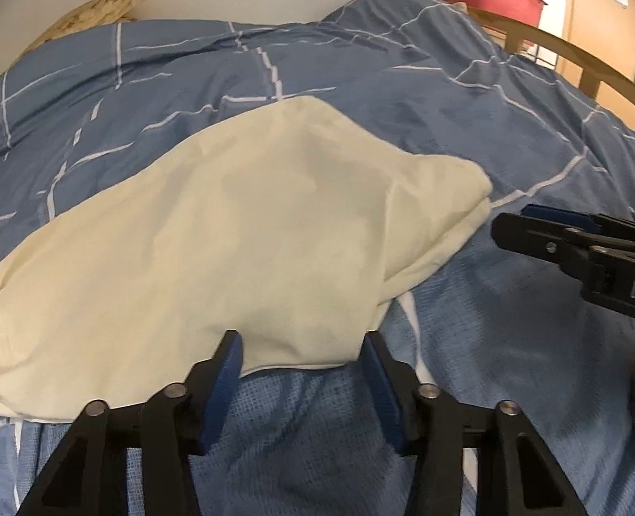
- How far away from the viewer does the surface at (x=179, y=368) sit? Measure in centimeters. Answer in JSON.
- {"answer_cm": 11.1}
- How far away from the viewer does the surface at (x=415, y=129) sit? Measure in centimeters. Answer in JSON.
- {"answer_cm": 25.8}
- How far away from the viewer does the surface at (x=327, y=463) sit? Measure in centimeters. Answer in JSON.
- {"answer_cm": 9.5}
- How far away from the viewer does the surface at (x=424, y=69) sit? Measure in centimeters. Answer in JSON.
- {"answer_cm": 36.6}
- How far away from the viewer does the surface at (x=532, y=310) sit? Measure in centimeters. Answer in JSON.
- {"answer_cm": 13.2}
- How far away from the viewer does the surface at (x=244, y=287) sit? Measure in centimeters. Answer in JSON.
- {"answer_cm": 13.0}
